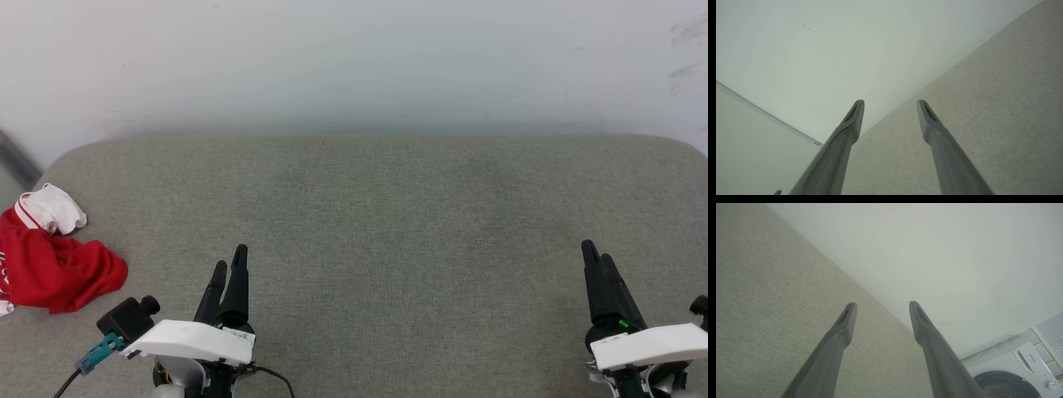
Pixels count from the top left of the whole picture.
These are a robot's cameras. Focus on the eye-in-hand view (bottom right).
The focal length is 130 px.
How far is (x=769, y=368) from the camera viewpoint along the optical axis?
148 millimetres

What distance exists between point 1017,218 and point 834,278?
2.658 ft

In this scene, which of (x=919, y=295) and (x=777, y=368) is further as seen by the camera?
(x=919, y=295)

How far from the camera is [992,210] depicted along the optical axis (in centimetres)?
53.3

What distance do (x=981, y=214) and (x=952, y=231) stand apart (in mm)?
131

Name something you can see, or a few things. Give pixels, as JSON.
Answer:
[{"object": "white washing machine", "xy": [1011, 370]}]

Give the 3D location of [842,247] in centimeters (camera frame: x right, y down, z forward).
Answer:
(-19.8, -21.0, 56.4)

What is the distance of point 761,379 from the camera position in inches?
5.41

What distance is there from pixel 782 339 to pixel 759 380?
5.2cm

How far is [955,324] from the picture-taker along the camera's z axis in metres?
0.896

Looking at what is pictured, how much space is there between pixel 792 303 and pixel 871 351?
184mm

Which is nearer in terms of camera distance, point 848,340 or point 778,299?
point 848,340

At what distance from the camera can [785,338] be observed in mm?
179

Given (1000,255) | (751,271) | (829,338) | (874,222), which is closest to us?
(829,338)

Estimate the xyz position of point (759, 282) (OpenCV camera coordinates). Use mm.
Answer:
(-194, -22, 192)

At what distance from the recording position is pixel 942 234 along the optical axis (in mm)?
572

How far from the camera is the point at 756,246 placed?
221mm

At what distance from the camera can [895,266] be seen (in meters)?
0.633
